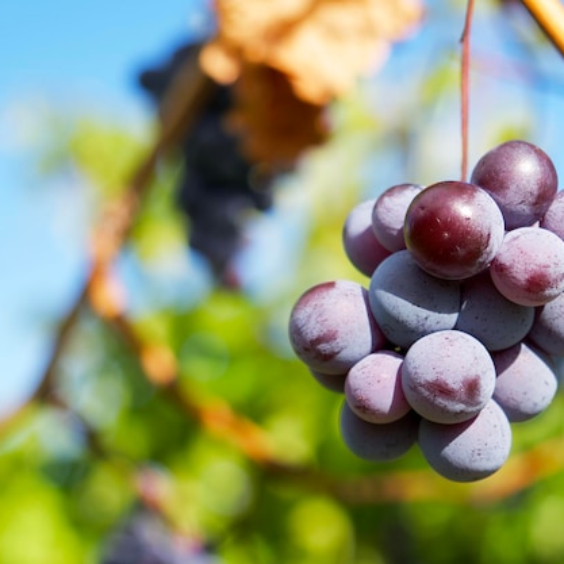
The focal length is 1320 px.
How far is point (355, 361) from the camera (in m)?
0.230
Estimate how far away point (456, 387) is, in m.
0.217
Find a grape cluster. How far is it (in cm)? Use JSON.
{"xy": [463, 309], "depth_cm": 22.7}
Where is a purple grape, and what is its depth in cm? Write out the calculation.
Position in the image: (453, 229)
Endpoints: (406, 223), (502, 236)
Span in the image = sqrt((502 - 406)**2 + (236 - 223)**2) = 97 px
Actual span ~ 1.6 cm
Depth = focal length * actual span / span in the image = 1320 * 1.6 / 97 = 21.8 cm
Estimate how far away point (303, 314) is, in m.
0.229
